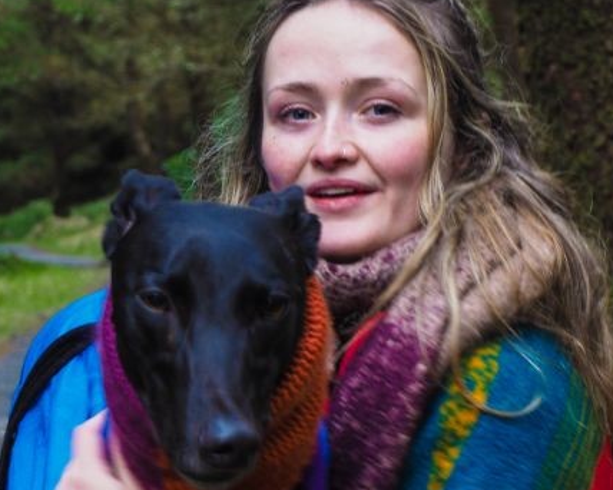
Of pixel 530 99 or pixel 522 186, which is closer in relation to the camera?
pixel 522 186

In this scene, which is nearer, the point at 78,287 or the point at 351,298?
the point at 351,298

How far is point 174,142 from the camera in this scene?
37452 mm

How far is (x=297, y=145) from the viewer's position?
2315 millimetres

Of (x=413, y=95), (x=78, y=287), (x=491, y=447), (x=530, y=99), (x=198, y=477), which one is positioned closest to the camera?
(x=198, y=477)

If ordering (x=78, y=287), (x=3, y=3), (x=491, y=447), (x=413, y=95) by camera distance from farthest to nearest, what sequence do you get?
1. (x=3, y=3)
2. (x=78, y=287)
3. (x=413, y=95)
4. (x=491, y=447)

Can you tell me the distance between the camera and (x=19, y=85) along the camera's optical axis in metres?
38.4

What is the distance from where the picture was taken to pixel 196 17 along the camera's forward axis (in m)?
18.0

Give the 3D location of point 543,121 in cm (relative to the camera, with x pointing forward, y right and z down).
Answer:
(634, 102, -53)

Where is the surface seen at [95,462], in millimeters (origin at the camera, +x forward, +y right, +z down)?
(1809, -270, 277)

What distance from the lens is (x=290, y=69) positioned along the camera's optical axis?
233 centimetres

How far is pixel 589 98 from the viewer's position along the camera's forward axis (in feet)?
20.8

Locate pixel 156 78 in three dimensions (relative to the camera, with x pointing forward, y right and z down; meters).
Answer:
(24.29, -2.53, -2.81)

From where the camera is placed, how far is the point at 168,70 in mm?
23544

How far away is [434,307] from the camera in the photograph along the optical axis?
2.00 metres

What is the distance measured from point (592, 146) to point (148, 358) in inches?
188

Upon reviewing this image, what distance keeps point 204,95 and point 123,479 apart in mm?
25428

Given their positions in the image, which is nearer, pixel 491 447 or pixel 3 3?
pixel 491 447

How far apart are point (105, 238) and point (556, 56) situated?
4.80m

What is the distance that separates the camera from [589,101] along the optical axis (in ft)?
20.8

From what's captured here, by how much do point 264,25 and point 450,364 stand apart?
86cm

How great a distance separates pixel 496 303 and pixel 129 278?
0.55m

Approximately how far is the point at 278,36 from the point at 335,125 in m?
0.22
